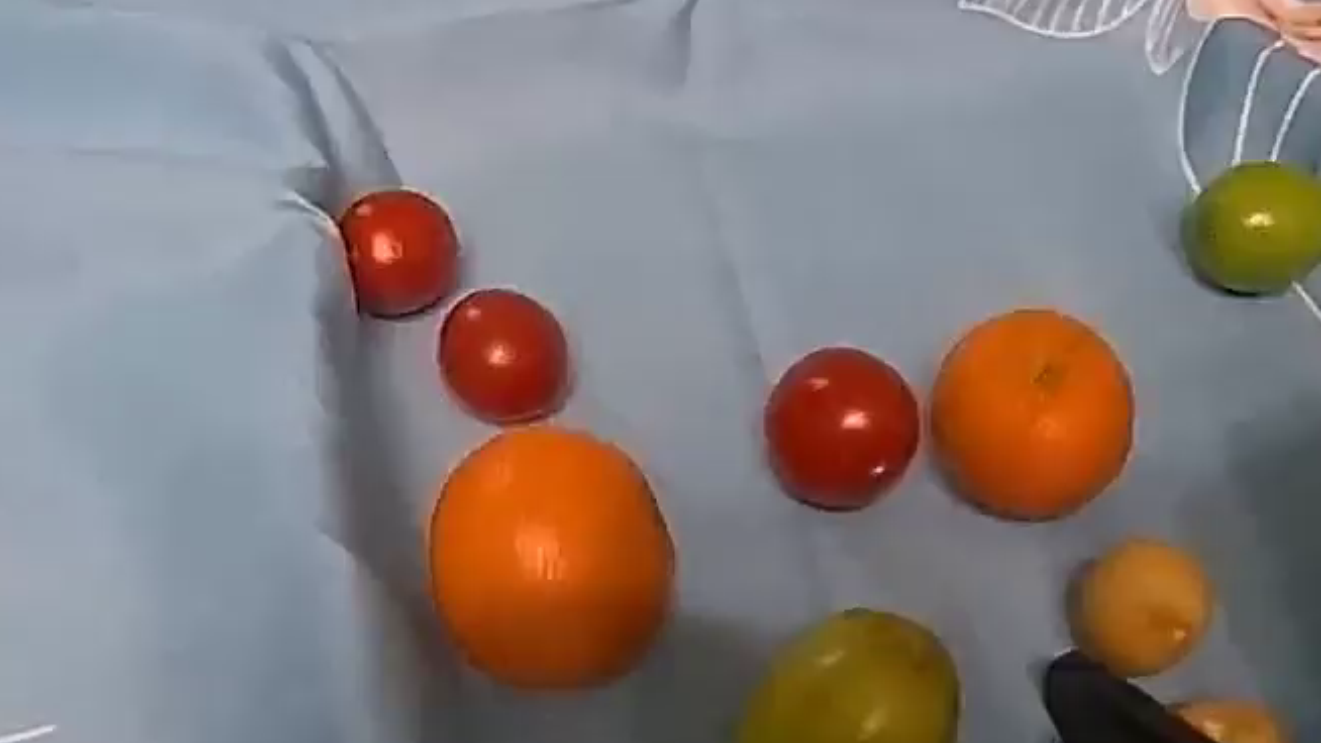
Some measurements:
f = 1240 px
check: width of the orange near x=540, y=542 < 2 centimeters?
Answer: No.
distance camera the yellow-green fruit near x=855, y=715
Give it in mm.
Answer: From where the picture was taken, the yellow-green fruit near x=855, y=715 is about 185 millimeters away.
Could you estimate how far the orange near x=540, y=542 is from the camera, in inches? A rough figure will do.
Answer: The orange near x=540, y=542 has a depth from the camera of 8 inches.
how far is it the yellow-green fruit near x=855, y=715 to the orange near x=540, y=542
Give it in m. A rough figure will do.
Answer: The vector from the yellow-green fruit near x=855, y=715 to the orange near x=540, y=542 has a length of 0.06 meters.
